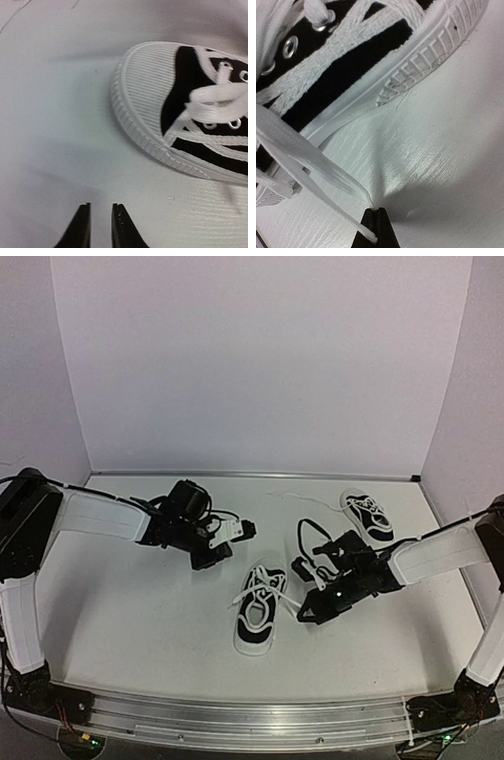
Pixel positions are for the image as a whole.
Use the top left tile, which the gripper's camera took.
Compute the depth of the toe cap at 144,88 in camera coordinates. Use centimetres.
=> 11.9 cm.
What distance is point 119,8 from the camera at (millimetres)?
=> 193 mm.
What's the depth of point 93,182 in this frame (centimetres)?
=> 15.4 cm.
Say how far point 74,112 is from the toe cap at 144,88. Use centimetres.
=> 8.5 cm.
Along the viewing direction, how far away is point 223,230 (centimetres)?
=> 12.0 cm.
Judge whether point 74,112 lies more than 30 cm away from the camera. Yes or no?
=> No.
